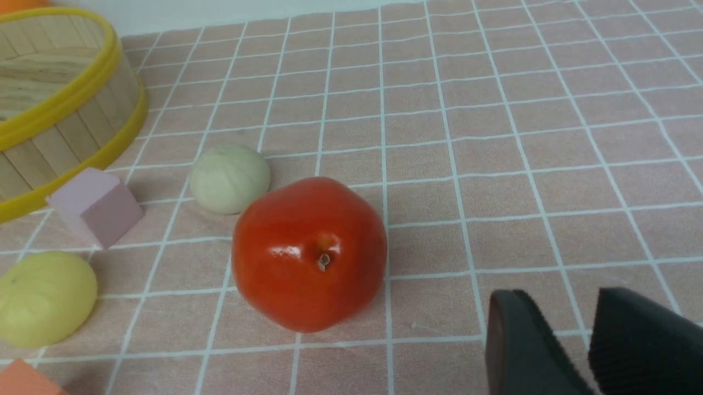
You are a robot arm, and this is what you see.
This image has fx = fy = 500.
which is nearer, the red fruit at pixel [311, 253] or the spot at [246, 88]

the red fruit at pixel [311, 253]

